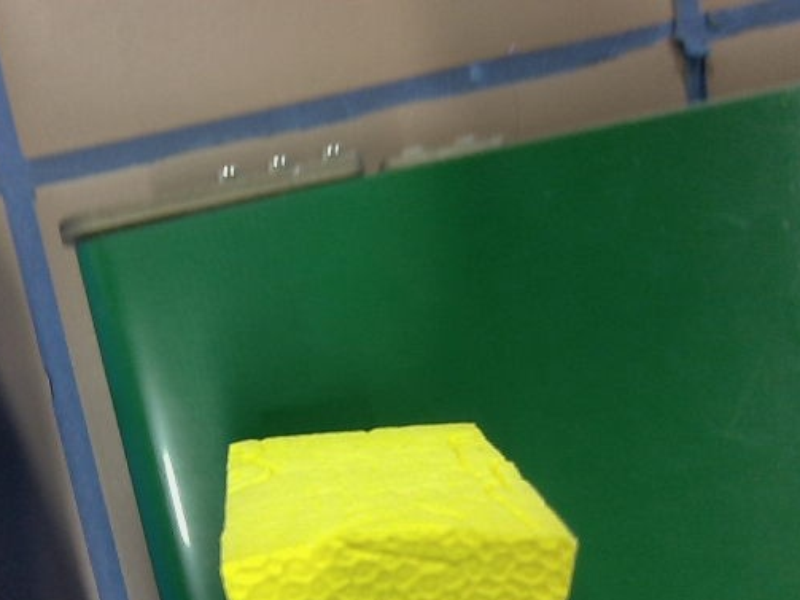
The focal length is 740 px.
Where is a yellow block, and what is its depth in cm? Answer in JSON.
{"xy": [396, 565], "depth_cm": 12.6}
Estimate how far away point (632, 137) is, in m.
0.19
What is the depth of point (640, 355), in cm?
19.8
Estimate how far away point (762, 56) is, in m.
0.26
